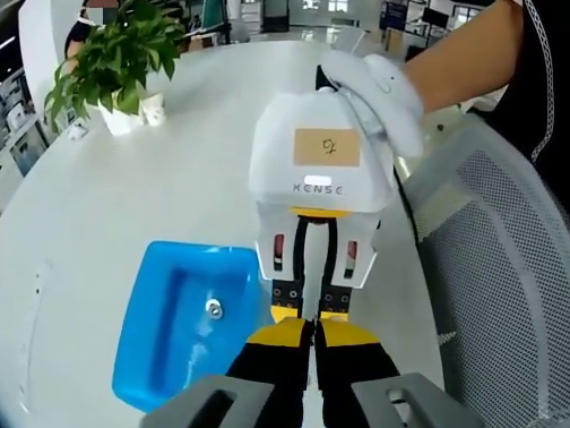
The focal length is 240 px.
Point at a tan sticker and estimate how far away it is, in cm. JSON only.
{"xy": [318, 147], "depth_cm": 9.0}
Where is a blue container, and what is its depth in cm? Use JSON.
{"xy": [172, 345], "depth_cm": 18.3}
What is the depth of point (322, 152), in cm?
9.0
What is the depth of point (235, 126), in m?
0.457
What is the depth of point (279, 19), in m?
4.027
